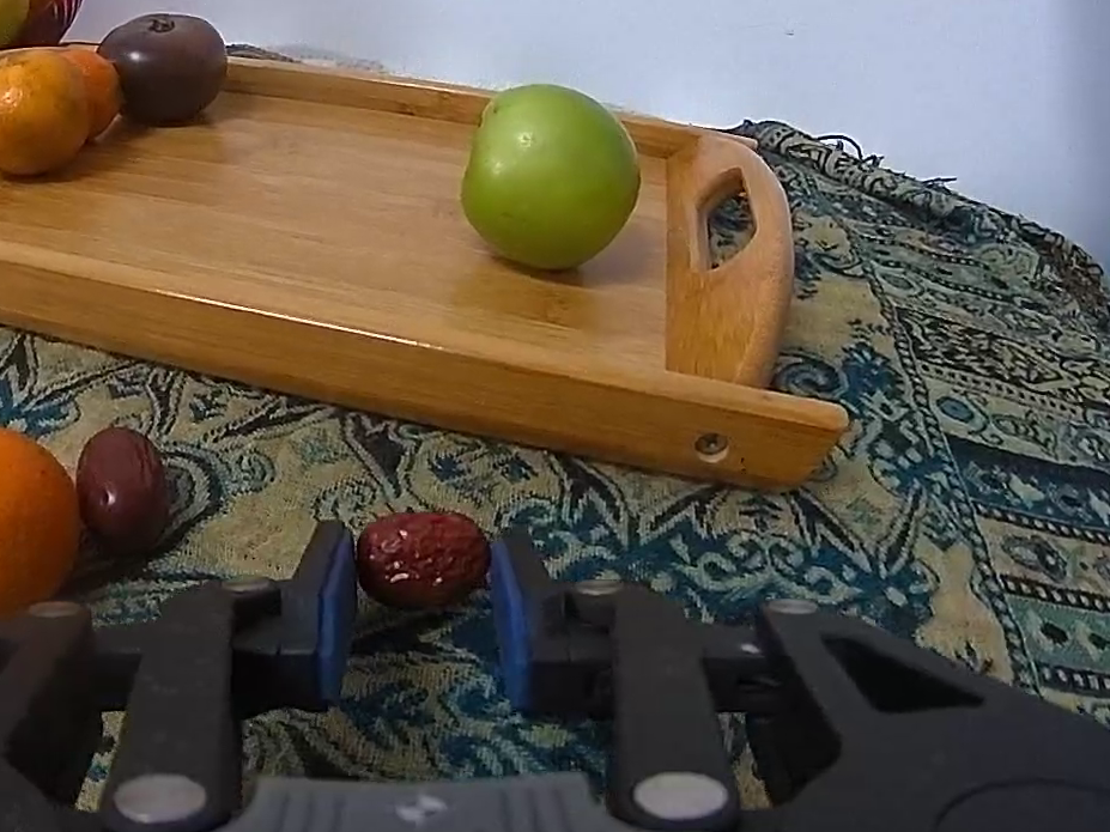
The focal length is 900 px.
With respect to the green apple, the wooden tray at (244, 236) is positioned to the left in the frame.
Horizontally in the image, the green apple is, relative to the dark date, to the right.
direction to move the wooden tray at (244, 236) to reach the mandarin, left or right: left
The answer for where the dark date is vertically in the image relative to the wooden tray at (244, 236) is down.
the depth move for the dark date to reach the green apple, relative to the camera, is farther
the depth move for the dark date to reach the wooden tray at (244, 236), relative to the camera, is farther
In this shot, the vertical image direction of the wooden tray at (244, 236) with respect to the dark purple fruit at (163, 50) is down.
Sliding the dark date over to the green apple would move it in the image in this vertical direction: up.
